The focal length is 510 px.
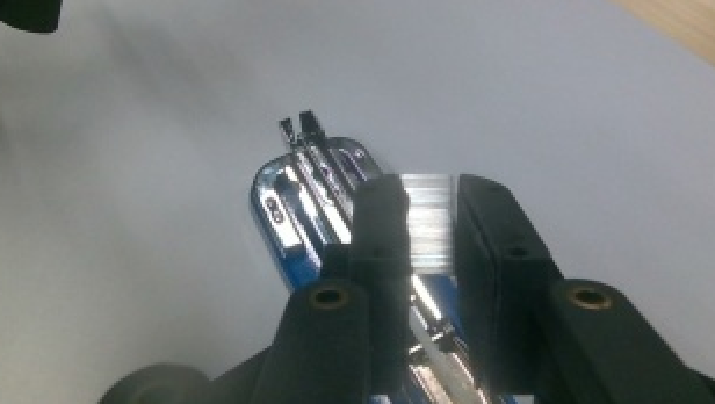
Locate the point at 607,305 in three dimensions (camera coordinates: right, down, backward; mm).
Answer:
(33, 14, -66)

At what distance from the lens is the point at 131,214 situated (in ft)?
0.762

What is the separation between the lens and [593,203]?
0.220 m

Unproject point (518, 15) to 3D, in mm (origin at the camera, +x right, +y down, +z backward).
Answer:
(100, -116, -305)

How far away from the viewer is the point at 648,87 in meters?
0.261

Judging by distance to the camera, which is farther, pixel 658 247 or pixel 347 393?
pixel 658 247

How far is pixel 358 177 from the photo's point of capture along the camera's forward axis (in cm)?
21.1

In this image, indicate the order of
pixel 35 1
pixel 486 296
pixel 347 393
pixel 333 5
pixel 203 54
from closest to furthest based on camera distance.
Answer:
pixel 347 393 < pixel 486 296 < pixel 35 1 < pixel 203 54 < pixel 333 5

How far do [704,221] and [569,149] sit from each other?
0.212 ft

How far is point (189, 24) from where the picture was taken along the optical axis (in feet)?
1.043

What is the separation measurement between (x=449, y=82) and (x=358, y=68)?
0.052 metres

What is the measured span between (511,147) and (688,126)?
0.091 m

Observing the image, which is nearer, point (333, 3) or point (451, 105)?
point (451, 105)

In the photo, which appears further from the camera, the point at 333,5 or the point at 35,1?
the point at 333,5

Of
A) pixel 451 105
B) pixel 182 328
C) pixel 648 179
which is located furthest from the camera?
pixel 451 105

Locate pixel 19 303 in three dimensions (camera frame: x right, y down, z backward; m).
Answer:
(-0.135, 0.040, -0.209)

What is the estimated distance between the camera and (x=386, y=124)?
10.09 inches

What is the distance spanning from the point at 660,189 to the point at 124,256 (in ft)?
0.781

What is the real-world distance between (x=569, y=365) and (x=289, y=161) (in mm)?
173

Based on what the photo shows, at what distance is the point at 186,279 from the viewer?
0.692 ft

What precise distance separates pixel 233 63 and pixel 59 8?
121mm

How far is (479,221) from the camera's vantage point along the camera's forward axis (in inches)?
3.31

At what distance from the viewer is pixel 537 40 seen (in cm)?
28.8
